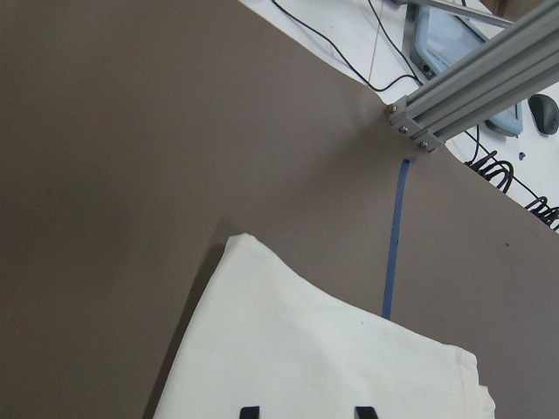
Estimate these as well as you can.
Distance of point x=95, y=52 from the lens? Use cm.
29.6 cm
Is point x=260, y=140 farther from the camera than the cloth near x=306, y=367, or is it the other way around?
point x=260, y=140
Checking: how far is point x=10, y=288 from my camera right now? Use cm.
22.2 cm
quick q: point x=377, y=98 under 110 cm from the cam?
yep
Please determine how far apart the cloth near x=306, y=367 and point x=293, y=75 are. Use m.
0.268 m
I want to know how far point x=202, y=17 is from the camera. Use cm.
36.1 cm
